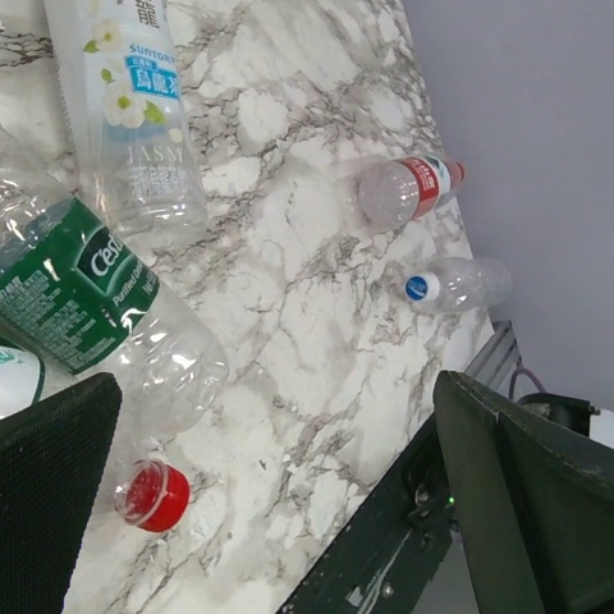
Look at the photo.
In this image, the depth of the red cap @ column 155, row 495 is roughly 10 inches.
